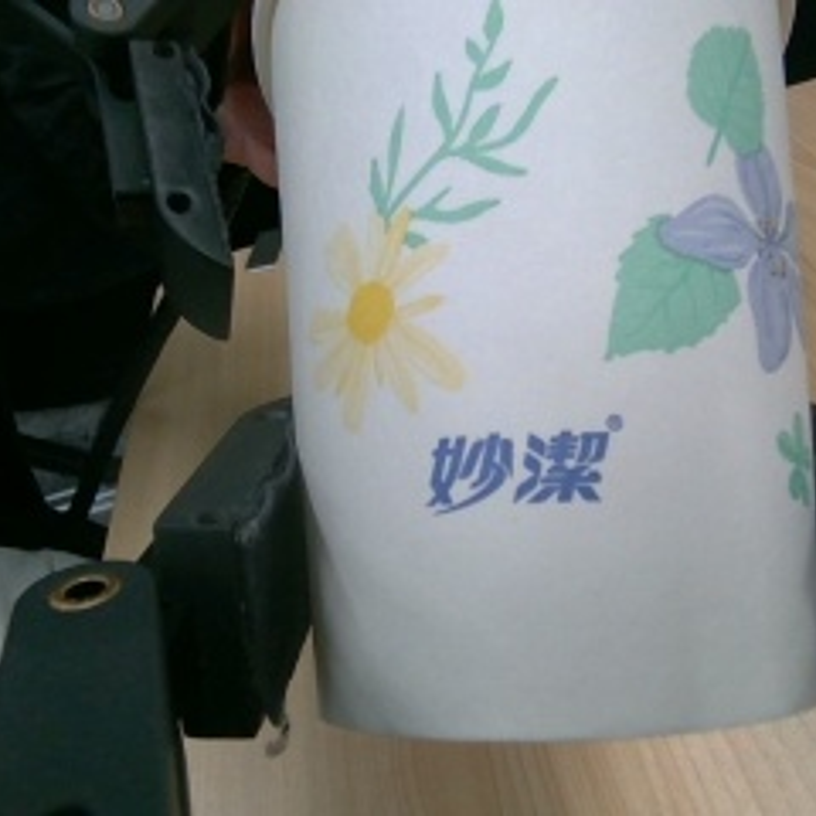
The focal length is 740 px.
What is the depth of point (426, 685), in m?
0.068
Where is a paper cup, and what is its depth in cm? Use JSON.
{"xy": [538, 215], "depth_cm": 6.6}
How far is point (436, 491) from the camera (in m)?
0.068
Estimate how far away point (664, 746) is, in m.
0.207
